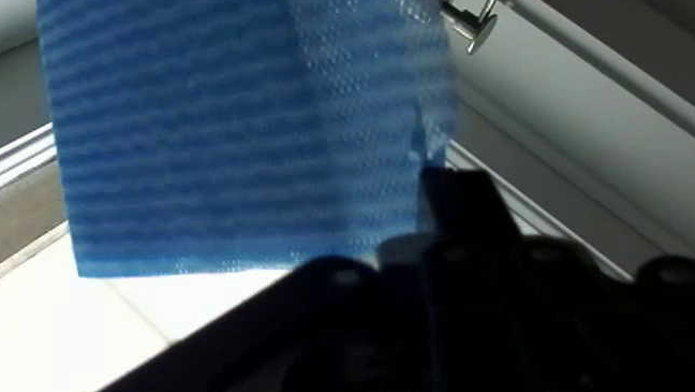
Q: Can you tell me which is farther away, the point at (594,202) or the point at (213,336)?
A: the point at (594,202)
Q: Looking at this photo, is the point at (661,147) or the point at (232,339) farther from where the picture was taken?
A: the point at (661,147)
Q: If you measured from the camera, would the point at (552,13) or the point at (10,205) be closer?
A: the point at (10,205)
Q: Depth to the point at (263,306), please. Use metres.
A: 0.113m
